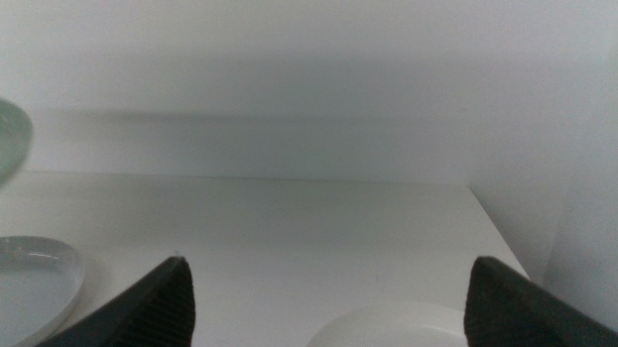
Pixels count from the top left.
Does the surface at x=103, y=335 or the surface at x=138, y=127 sit farther from the camera?
surface at x=138, y=127
Checking: how far is the surface at x=42, y=93 from my camera right now? (in centimeters)
63.4
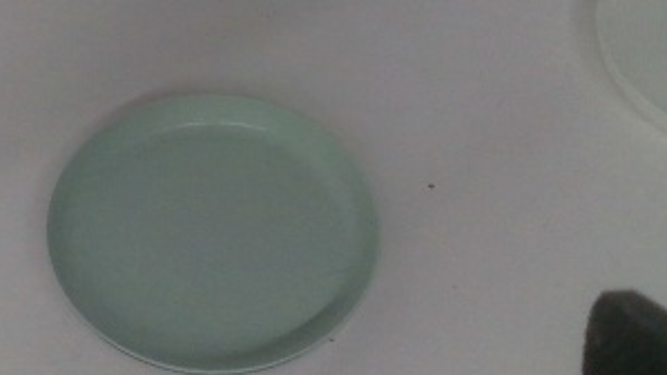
Does the surface at x=516, y=302 or the surface at x=652, y=32 sit farther from the camera?
surface at x=652, y=32
Checking: how far is the surface at x=498, y=175 from my camera right now? (in centimeters)
63.6
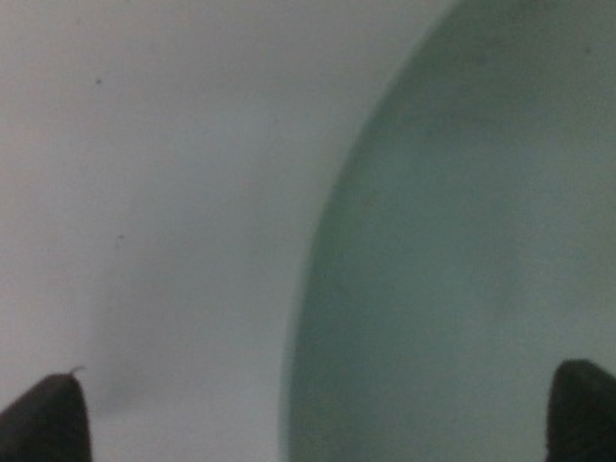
Checking: how far is the surface at x=560, y=182 from my camera right now? (in centimeters)
16.3
